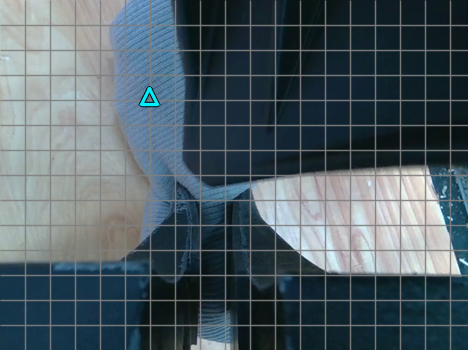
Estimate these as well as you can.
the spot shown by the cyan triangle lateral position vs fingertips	Left 23 mm.
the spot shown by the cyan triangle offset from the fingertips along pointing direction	10 mm.
